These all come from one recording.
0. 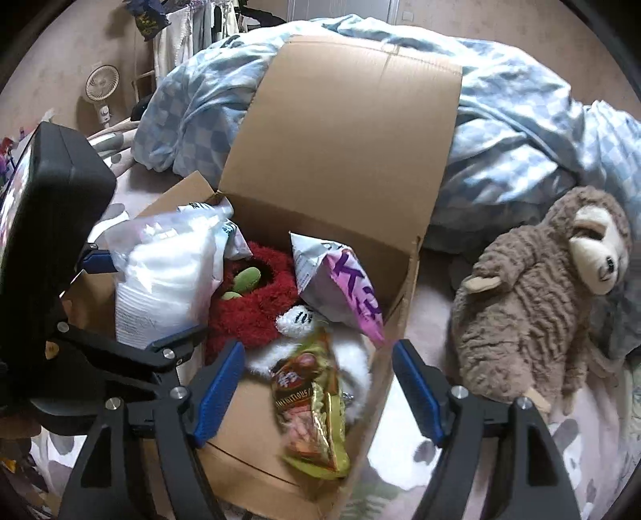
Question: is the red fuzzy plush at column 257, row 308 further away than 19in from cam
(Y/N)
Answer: N.

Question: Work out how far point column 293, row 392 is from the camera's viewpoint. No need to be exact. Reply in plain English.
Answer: From where the picture was taken, point column 293, row 392 is about 7in away.

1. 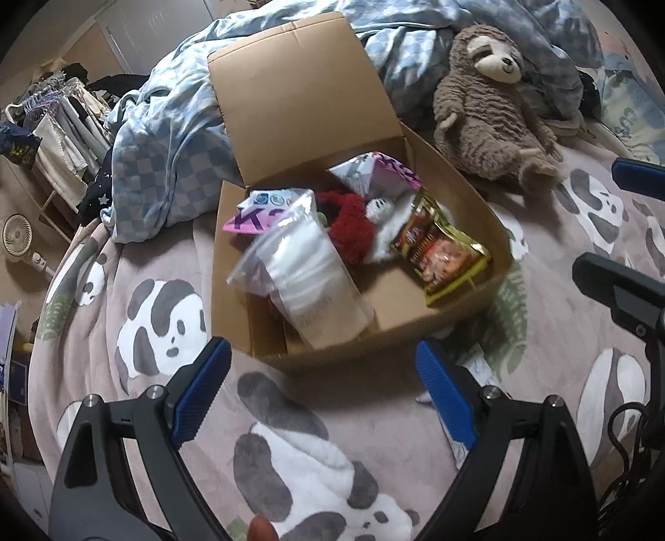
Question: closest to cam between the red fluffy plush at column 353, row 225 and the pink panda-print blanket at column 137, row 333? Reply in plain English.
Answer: In this photo, of the red fluffy plush at column 353, row 225 and the pink panda-print blanket at column 137, row 333, the one closer to the camera is the red fluffy plush.

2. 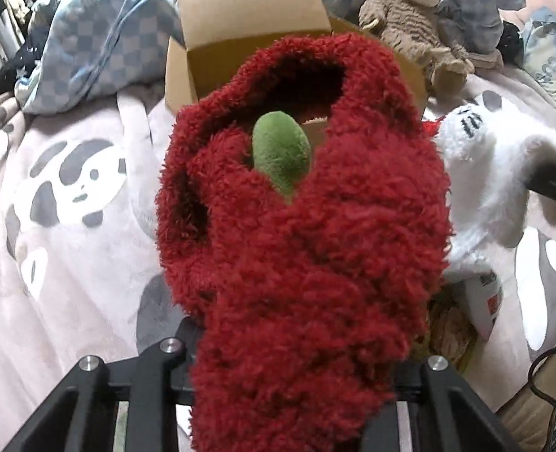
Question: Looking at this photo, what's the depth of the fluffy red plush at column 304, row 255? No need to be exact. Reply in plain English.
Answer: The range from the camera to the fluffy red plush at column 304, row 255 is 3in.

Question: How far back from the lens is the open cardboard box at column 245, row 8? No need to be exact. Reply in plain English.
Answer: From the lens, the open cardboard box at column 245, row 8 is about 12in away.

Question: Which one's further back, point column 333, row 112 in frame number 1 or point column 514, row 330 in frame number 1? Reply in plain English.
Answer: Out of point column 333, row 112 in frame number 1 and point column 514, row 330 in frame number 1, the one further from the camera is point column 333, row 112 in frame number 1.

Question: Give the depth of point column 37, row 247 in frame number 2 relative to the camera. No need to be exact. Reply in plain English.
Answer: Point column 37, row 247 in frame number 2 sits 10in from the camera.

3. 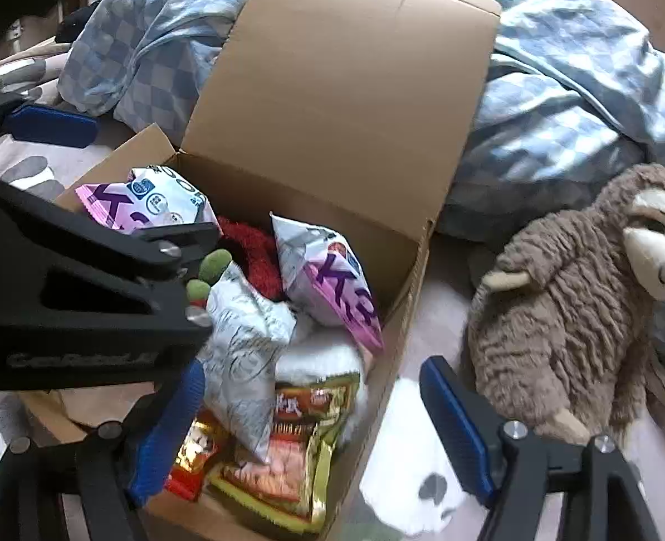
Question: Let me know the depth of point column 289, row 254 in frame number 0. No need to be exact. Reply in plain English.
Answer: From the look of it, point column 289, row 254 in frame number 0 is 10in from the camera.

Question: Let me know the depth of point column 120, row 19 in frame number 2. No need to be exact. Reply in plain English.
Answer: The distance from the camera to point column 120, row 19 in frame number 2 is 11in.

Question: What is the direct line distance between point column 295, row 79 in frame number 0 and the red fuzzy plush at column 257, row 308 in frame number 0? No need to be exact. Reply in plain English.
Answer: Taking depth into account, point column 295, row 79 in frame number 0 and the red fuzzy plush at column 257, row 308 in frame number 0 are 10in apart.

